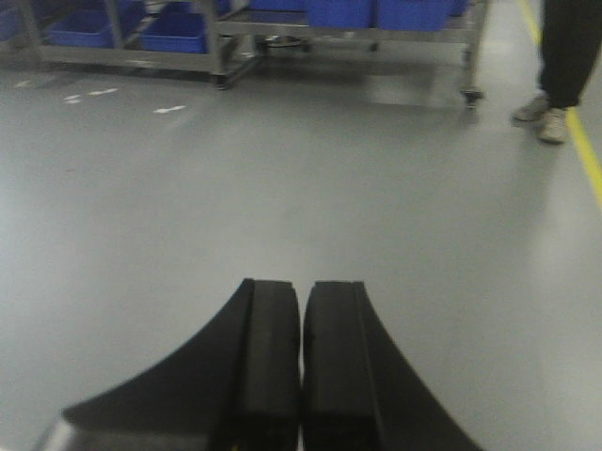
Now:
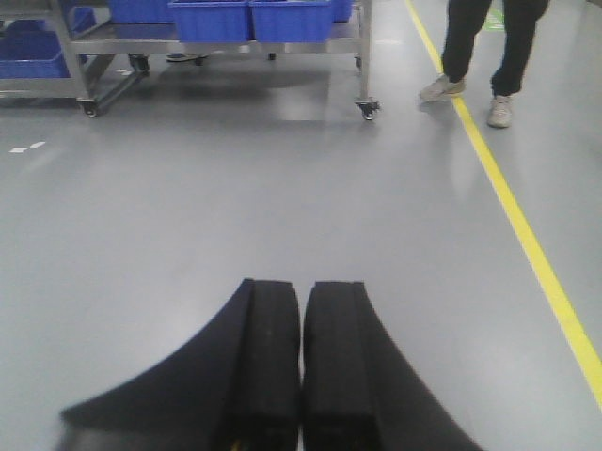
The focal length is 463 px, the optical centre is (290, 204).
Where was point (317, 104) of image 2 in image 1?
[421, 92]
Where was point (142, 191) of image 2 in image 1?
[259, 154]
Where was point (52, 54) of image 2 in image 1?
[196, 33]
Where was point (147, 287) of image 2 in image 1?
[259, 230]
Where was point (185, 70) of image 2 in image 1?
[302, 56]
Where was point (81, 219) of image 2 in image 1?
[208, 171]
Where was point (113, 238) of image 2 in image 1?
[233, 189]
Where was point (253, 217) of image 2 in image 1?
[354, 186]
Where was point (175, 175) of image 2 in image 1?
[288, 144]
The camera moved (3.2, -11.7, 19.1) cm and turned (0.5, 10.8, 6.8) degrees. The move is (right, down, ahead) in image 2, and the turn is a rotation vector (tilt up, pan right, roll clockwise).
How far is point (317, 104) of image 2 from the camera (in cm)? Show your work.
Match in image 1: (421, 92)
Lens distortion: small
Corrected for the turn = (421, 92) rotated by (-0.5, -10.8, -6.8) degrees = (317, 91)
Disparity in y = 91 - 104 = -13 px
Pixels from centre = 91 - 204 = -113 px
Depth = (focal length * move down - pixels from centre * move ahead) / disparity = (463 * (-11.7) - (-113) * 19.1) / (-13) = (-5417.1 - (-2158.3)) / (-13) = -3258.8 / (-13) = 250.7 cm
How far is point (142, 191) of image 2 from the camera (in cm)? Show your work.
Match in image 1: (259, 154)
Lens distortion: small
Corrected for the turn = (259, 154) rotated by (-0.5, -10.8, -6.8) degrees = (164, 166)
Disparity in y = 166 - 191 = -25 px
Pixels from centre = 166 - 204 = -38 px
Depth = (focal length * move down - pixels from centre * move ahead) / disparity = (463 * (-11.7) - (-38) * 19.1) / (-25) = (-5417.1 - (-725.8)) / (-25) = -4691.3 / (-25) = 187.7 cm
